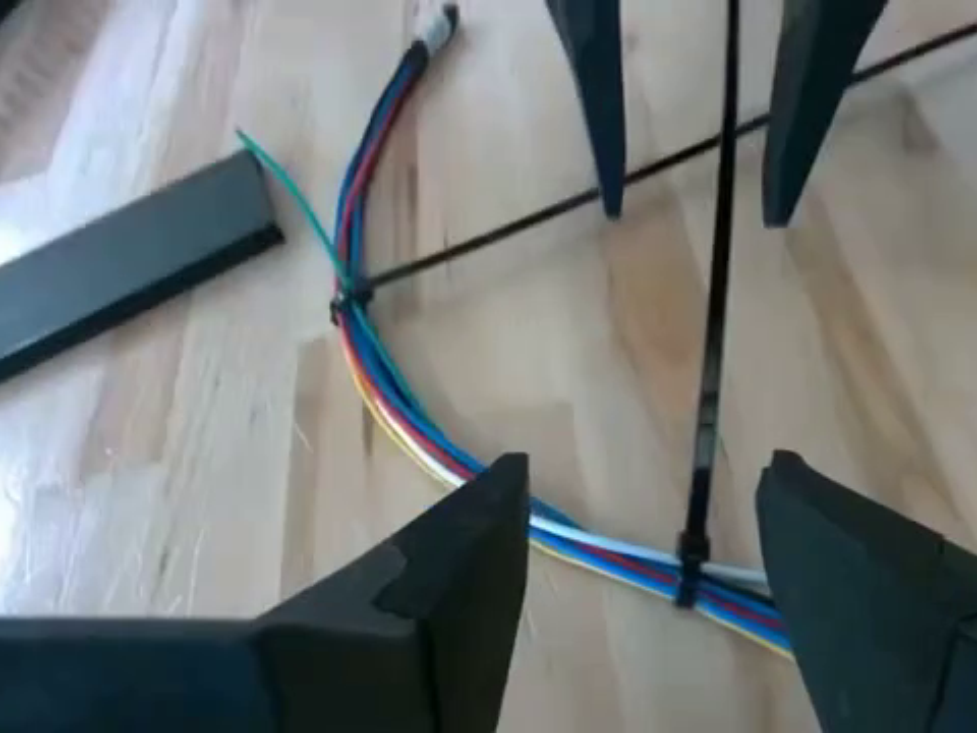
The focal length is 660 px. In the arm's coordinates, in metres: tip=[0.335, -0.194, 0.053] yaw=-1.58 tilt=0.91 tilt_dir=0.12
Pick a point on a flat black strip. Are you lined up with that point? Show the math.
Flat black strip: at (88, 275)
Where the gripper would land, going straight down: (661, 585)
Offset right in the image ≈ -0.207 m
Offset up in the image ≈ 0.120 m
Image right, in the arm's axes = (cos(yaw), sin(yaw)) = (cos(-1.58), sin(-1.58)) = (-0.009, -1.000)
Image up, in the arm's axes = (-sin(yaw), cos(yaw)) = (1.000, -0.009)
Move = offset right × image right + offset up × image up = -0.207 × (-0.009, -1.000) + 0.120 × (1.000, -0.009) = (0.122, 0.206) m
Goal = tip + move = (0.335, -0.194) + (0.122, 0.206) = (0.457, 0.012) m
Length of the move = √(0.122² + 0.206²) = 0.239 m
Lined up (within 0.02 m)? 0.239 ≥ 0.02, so no
